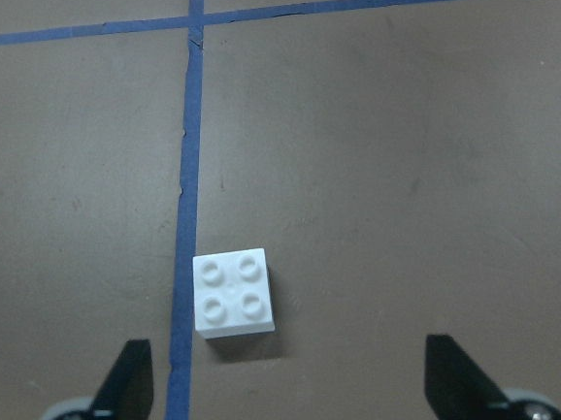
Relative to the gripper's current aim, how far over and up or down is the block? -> left 0.8 inches and up 0.4 inches
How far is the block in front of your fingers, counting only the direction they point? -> ~1.2 inches
